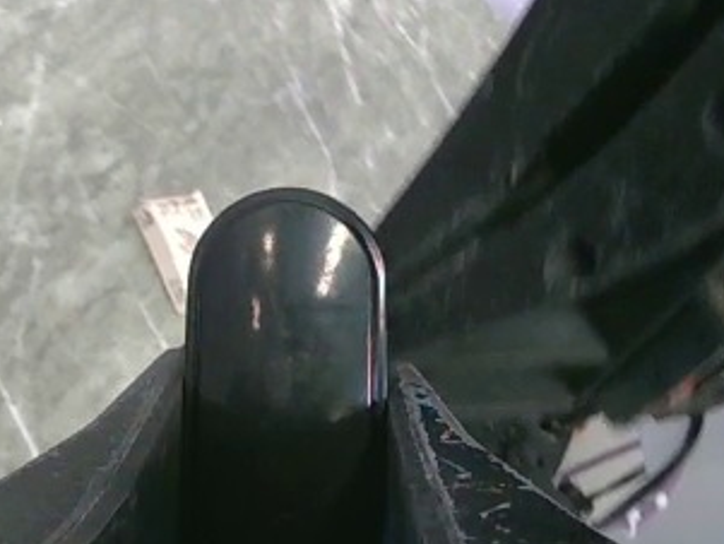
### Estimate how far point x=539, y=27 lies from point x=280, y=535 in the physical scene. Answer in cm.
8.6

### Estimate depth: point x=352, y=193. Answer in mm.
535

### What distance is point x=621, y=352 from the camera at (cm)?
18.1

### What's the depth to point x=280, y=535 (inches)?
4.8

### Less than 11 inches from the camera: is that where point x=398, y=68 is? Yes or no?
no

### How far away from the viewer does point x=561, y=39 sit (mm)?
146

